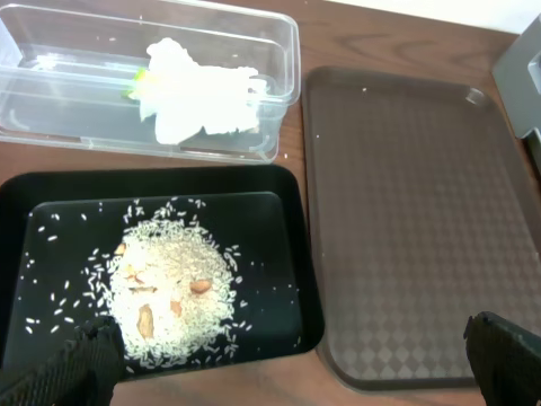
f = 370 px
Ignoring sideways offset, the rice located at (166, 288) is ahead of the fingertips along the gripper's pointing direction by 0.193 m.
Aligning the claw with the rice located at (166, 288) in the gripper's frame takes 0.114 m left and 0.142 m down.
